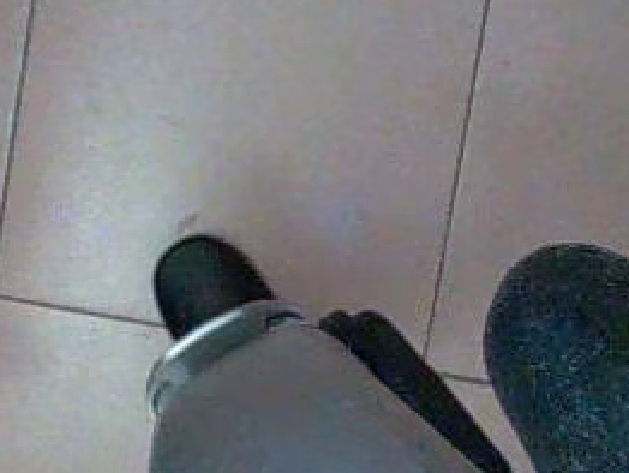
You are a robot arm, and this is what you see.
In this image, the depth of the spot at pixel column 265, row 56 is roughly 62.9 cm.
The estimated distance from the spot at pixel column 483, row 13 to the spot at pixel column 519, row 92 is 5.5 cm.
Measured from the camera, the spot at pixel column 483, row 13 is 63.4 cm away.
The range from the camera to the spot at pixel column 270, row 243 is 64.3 cm.
The real-world distance between the spot at pixel column 265, row 56 and the spot at pixel column 10, row 121 is approximately 17.3 cm.
The distance from the camera to the spot at pixel column 450, row 30 is 63.4 cm.
